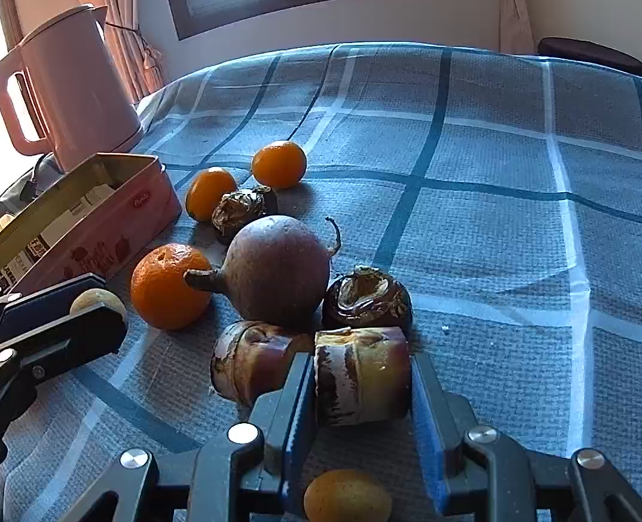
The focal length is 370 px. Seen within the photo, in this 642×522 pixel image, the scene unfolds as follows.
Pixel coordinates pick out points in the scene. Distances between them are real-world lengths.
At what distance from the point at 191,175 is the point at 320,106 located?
148 millimetres

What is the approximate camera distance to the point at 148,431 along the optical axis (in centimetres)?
14.1

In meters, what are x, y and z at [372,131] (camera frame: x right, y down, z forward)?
(0.043, -0.113, 0.306)

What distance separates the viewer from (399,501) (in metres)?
0.106

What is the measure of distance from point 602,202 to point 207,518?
267 mm

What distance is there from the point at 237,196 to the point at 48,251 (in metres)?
0.134

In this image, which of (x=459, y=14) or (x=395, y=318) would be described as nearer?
(x=395, y=318)

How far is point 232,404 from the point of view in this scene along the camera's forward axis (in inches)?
5.80

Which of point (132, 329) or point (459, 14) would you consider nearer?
point (132, 329)

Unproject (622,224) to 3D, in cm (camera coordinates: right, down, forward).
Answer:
(19.0, -2.5, 17.5)

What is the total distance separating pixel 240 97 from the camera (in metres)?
0.409

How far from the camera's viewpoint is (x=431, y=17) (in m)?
1.481

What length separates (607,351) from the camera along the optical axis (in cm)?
11.9

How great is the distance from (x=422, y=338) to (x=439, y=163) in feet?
0.507

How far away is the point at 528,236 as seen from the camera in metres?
0.185

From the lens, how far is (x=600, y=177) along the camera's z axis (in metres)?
0.214

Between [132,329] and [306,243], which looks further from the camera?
[132,329]
